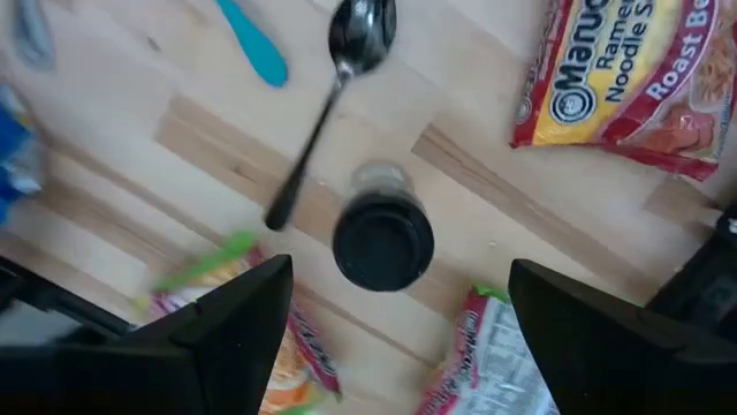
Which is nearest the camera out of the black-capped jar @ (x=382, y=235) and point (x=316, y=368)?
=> The black-capped jar @ (x=382, y=235)
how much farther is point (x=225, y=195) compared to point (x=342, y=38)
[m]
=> 0.045 m
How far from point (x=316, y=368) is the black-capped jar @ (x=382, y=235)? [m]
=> 0.156 m
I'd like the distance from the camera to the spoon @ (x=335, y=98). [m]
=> 0.245 m
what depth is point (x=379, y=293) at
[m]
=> 0.282 m
